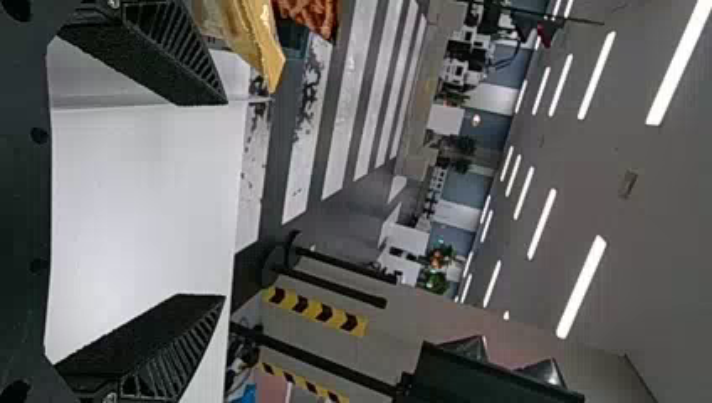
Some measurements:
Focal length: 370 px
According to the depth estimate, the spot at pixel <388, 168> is 6.2 metres from the camera.
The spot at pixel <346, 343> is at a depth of 2.6 metres.
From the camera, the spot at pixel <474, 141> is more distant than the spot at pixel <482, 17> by 5.9 metres.
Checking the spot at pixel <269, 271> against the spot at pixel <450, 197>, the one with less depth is the spot at pixel <269, 271>.
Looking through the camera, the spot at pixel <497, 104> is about 14.1 metres away.
